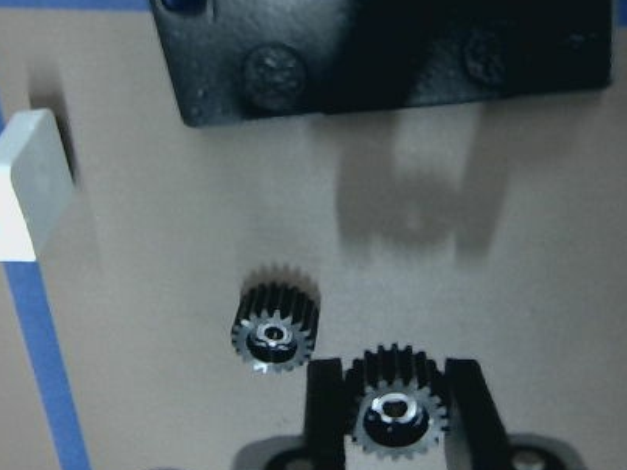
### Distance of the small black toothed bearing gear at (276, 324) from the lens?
18.3 cm.

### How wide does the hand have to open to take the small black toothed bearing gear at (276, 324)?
2.1 cm.

